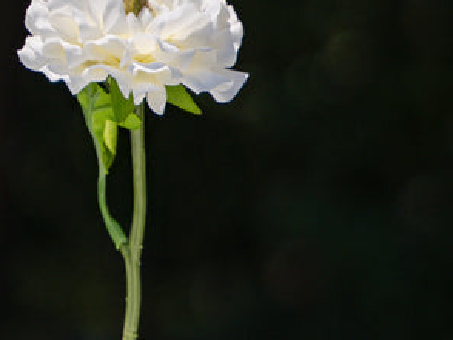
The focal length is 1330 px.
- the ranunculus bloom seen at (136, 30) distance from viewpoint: 46.6 cm
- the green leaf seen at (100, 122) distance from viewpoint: 49.5 cm
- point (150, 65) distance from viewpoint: 45.9 cm
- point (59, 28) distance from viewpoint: 47.7 cm
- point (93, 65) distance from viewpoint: 46.7 cm
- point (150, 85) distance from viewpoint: 46.5 cm
